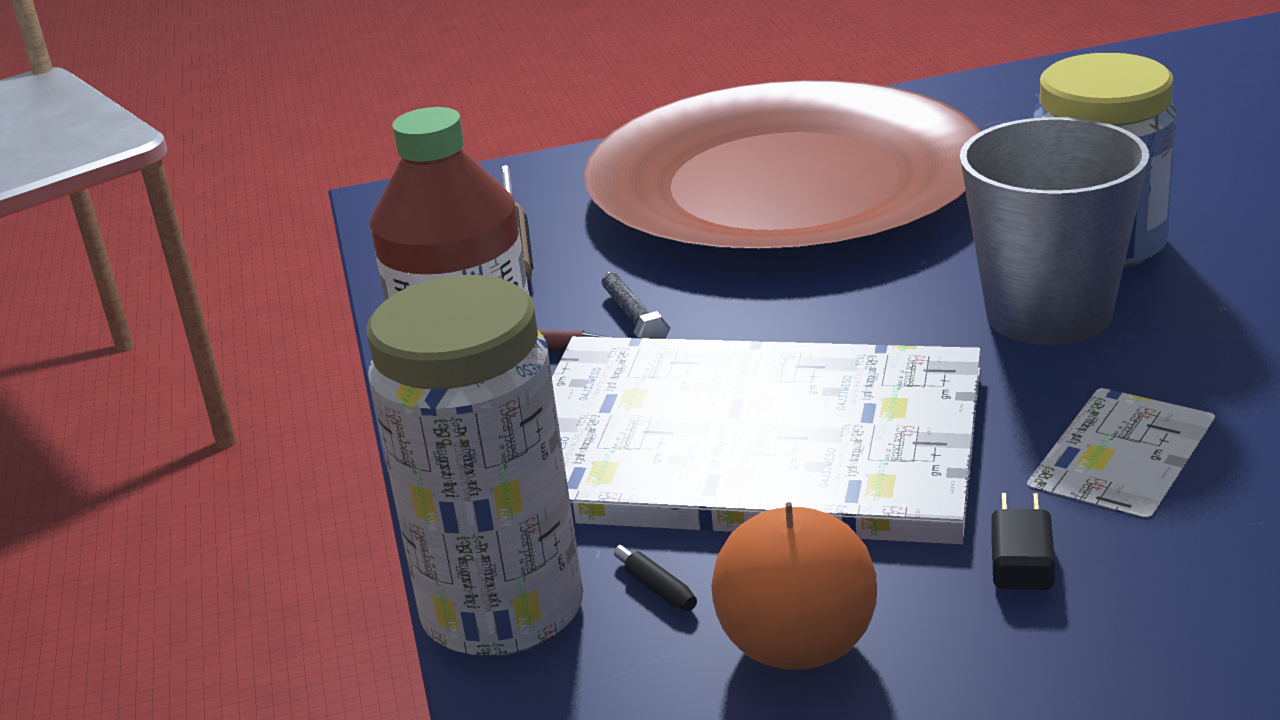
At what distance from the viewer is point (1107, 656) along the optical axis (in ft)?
2.022

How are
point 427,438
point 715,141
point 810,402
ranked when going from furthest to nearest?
point 715,141 > point 810,402 > point 427,438

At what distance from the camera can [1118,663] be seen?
2.009ft

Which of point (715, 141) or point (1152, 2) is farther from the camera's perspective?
point (1152, 2)

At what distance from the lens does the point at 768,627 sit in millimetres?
598

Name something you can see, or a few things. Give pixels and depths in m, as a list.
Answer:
- cup (1052, 234): 0.767 m
- card (1122, 452): 0.724 m

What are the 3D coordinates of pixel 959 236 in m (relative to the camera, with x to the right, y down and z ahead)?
(0.174, -0.067, 0.914)

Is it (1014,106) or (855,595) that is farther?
(1014,106)

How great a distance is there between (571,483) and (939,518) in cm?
15.9

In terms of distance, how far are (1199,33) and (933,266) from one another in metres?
0.374

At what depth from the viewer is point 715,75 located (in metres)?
3.366

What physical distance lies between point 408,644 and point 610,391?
1210 mm

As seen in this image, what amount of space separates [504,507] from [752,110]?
1.694 feet

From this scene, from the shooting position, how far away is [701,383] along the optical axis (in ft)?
2.579

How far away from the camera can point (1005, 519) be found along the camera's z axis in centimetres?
66.6

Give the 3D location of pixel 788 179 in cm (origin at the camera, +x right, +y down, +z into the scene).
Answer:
(8.8, -10.7, 98.9)

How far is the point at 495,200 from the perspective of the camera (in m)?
0.750

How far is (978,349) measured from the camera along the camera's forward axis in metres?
0.788
